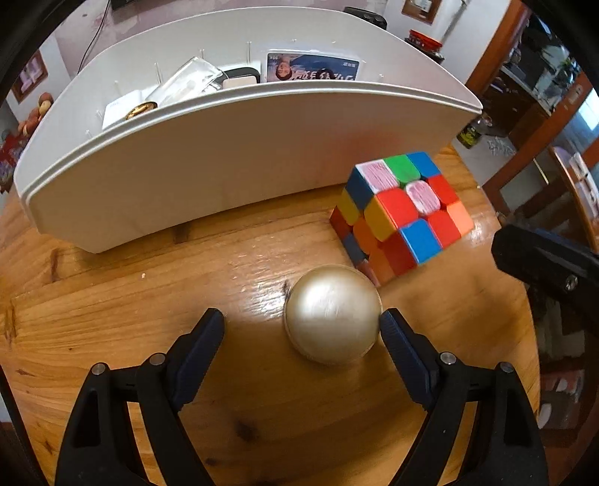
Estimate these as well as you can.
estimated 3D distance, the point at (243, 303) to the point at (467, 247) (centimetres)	18
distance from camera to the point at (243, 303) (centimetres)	12
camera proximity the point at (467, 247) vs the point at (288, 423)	point at (288, 423)
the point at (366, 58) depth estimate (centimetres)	19
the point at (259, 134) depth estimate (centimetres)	9
